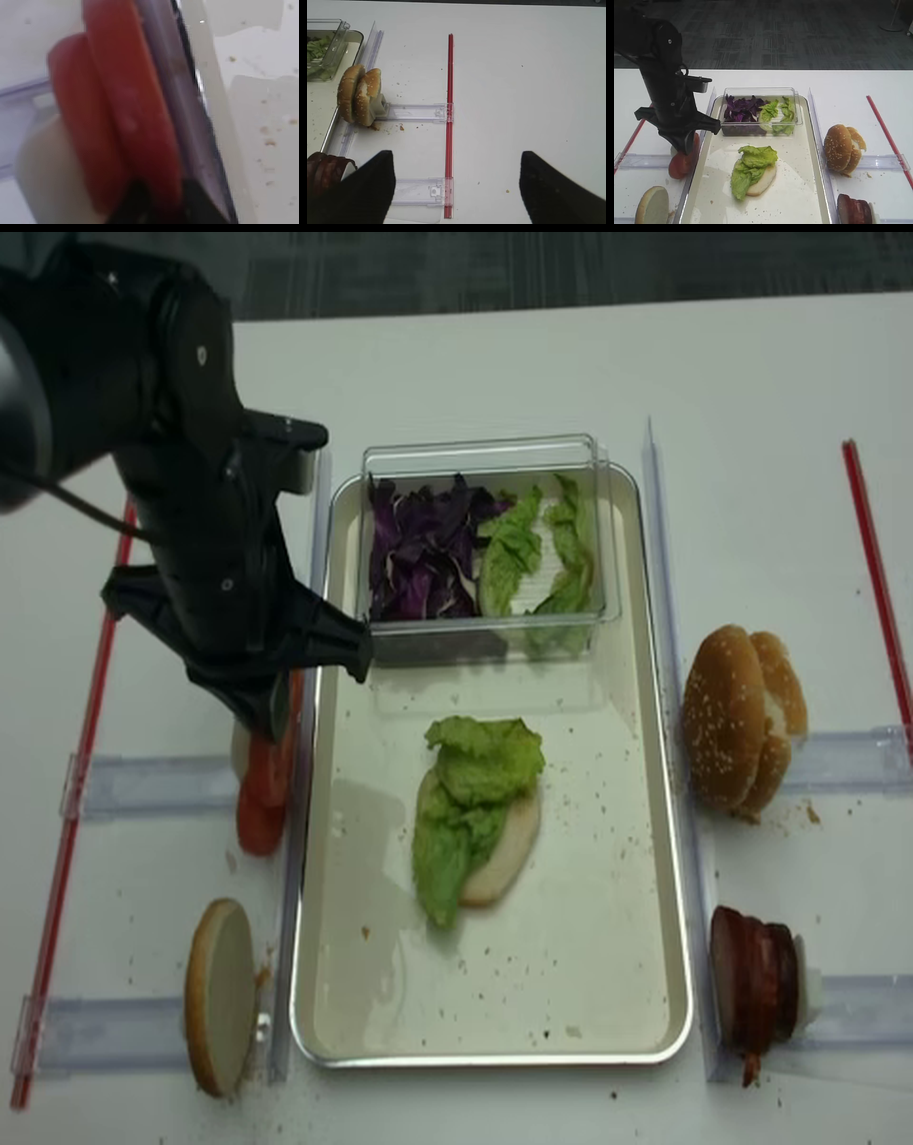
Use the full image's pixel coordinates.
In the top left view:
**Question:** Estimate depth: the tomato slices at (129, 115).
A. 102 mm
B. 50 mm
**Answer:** A.

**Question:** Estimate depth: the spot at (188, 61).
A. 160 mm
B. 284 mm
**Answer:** A.

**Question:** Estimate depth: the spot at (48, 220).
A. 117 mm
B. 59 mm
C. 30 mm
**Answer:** A.

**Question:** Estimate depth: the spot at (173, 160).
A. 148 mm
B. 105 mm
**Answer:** B.

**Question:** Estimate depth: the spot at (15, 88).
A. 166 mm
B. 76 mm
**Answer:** A.

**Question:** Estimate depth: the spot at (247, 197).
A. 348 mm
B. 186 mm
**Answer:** B.

